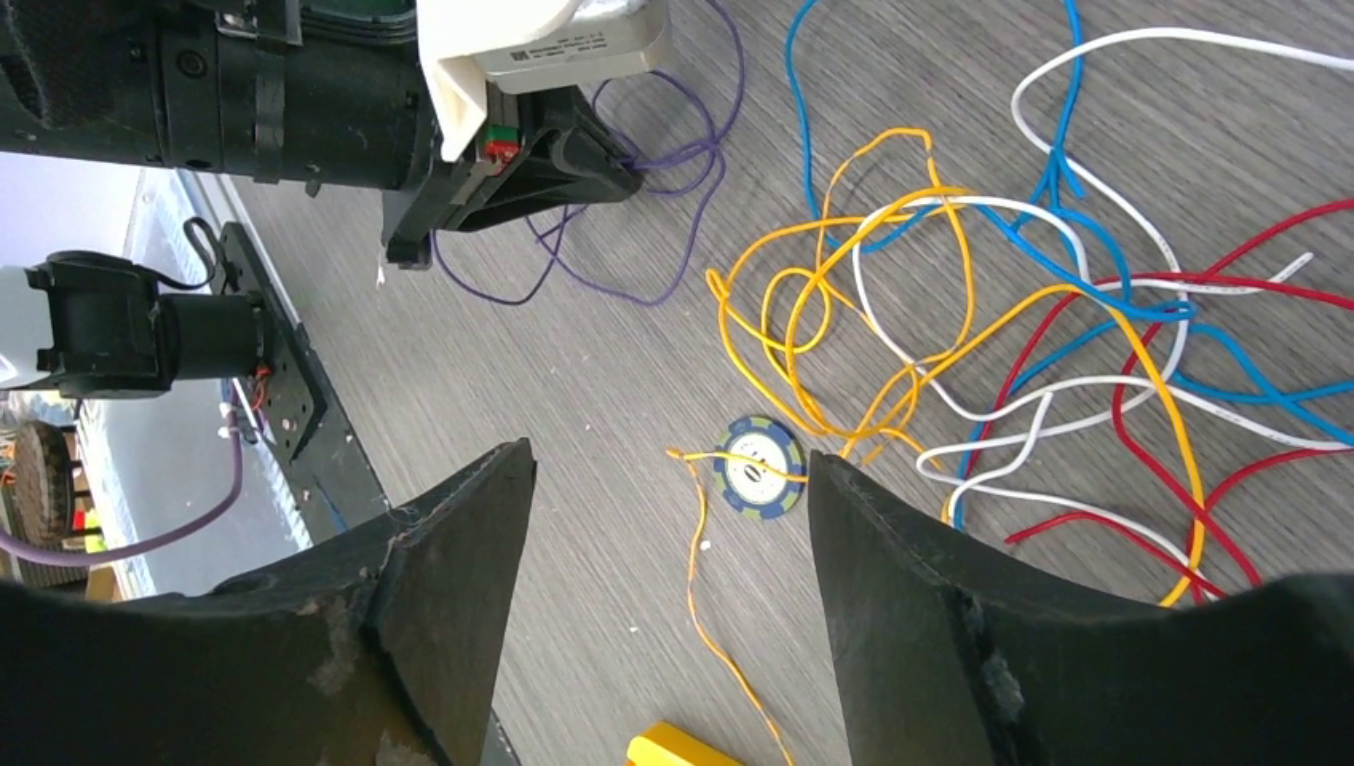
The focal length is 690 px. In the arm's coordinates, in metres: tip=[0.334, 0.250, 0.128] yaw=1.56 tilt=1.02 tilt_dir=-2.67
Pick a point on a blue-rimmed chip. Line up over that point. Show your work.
Blue-rimmed chip: at (759, 493)
Where the gripper would land: (868, 427)
Error right in the picture ≈ -0.044 m
Error up in the picture ≈ -0.028 m
Picture right, in the arm's axes = (cos(yaw), sin(yaw)) = (cos(1.56), sin(1.56)) = (0.011, 1.000)
Picture up, in the arm's axes = (-sin(yaw), cos(yaw)) = (-1.000, 0.011)
Move = error right * picture right + error up * picture up = -0.044 * (0.011, 1.000) + (-0.028) * (-1.000, 0.011) = (0.028, -0.044) m
Target = tip + move = (0.334, 0.250) + (0.028, -0.044) = (0.362, 0.206) m
Length of the move = sqrt(0.028^2 + (-0.044)^2) = 0.052 m
Already lined up (within 0.02 m)? 0.052 >= 0.02, so no
